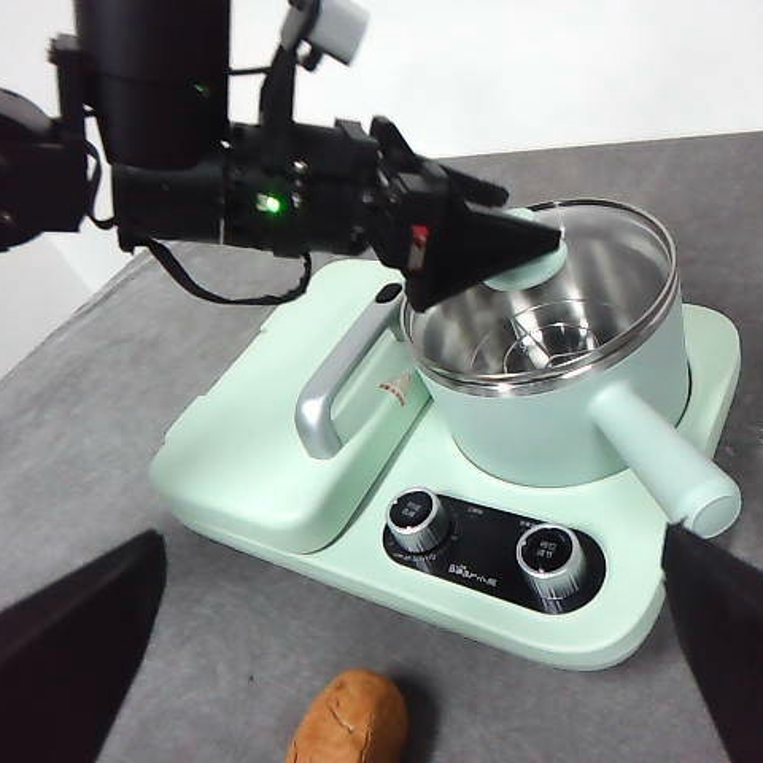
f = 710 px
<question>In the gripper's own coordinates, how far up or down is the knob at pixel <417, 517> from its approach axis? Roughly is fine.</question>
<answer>15 cm down.</answer>
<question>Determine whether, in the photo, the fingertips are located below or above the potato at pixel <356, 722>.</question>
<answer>Above.</answer>
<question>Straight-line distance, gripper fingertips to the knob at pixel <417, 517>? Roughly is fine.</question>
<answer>Approximately 29 cm.</answer>
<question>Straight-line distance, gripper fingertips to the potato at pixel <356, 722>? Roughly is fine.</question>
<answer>Approximately 28 cm.</answer>
